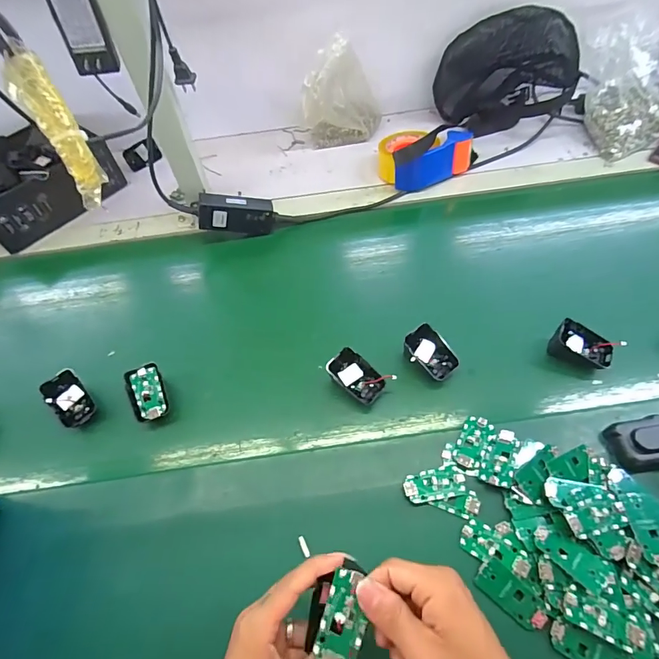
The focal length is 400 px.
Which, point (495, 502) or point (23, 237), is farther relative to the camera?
point (23, 237)

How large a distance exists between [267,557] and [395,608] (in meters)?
0.183

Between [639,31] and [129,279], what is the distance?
3.208 feet

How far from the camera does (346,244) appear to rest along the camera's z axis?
68.5 cm

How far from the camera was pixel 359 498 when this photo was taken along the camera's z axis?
43.3 cm

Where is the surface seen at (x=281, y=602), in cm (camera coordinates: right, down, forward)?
(-3.4, 19.7, 29.1)

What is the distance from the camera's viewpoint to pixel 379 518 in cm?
41.9

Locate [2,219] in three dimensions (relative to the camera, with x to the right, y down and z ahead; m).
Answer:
(-0.522, -0.176, 0.645)

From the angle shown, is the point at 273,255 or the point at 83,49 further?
the point at 273,255

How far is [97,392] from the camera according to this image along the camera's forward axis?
1.807 ft

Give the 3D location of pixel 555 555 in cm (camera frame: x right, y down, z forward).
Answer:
(21.3, 21.4, 38.1)

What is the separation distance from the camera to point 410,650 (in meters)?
0.259

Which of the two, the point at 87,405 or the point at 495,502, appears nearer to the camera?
the point at 495,502

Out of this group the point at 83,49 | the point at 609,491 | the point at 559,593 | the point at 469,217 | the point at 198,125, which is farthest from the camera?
the point at 198,125

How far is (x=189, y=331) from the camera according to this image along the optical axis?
2.206 ft

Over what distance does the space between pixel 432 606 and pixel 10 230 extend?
78.9 cm

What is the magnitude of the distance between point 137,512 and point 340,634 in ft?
0.867

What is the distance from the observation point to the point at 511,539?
1.316 ft

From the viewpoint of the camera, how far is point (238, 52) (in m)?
0.811

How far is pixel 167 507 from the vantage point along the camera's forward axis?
43.8cm

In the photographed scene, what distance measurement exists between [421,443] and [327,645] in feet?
0.756

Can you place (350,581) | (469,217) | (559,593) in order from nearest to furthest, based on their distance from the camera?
1. (350,581)
2. (559,593)
3. (469,217)

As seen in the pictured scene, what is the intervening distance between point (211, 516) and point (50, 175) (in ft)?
2.037
